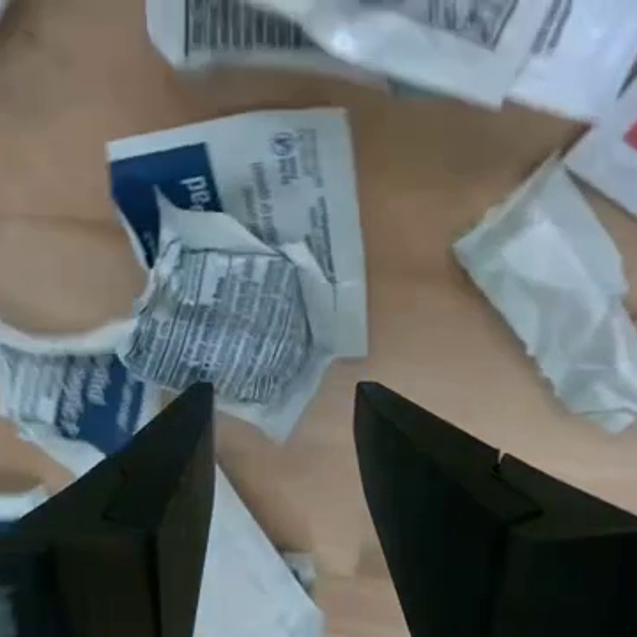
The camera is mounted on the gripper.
In a straight line, how far is the white packet at [538, 255] from the fingertips?
(A) 2.3 cm
(B) 5.0 cm

(B) 5.0 cm

